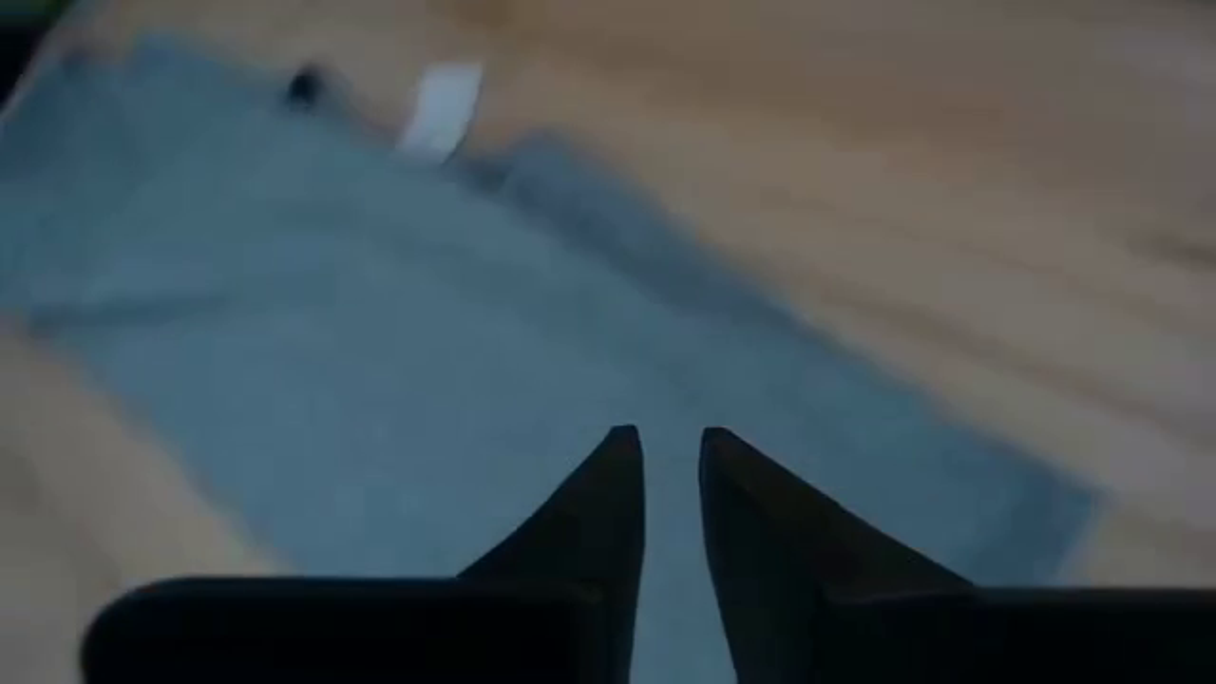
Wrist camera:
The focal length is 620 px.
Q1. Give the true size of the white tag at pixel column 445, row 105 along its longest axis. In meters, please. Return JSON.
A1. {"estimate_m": 0.051}

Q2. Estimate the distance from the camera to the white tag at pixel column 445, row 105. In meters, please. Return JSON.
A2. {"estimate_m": 0.303}

